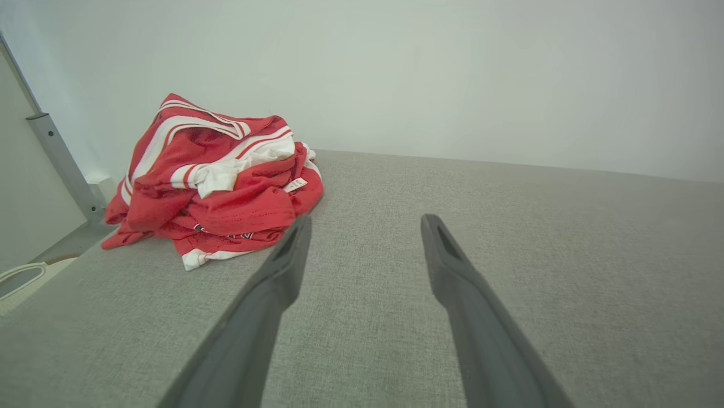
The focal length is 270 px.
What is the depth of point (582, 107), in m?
0.52
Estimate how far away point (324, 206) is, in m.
0.31
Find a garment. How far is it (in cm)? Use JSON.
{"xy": [202, 196], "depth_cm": 24.3}
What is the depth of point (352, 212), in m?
0.29
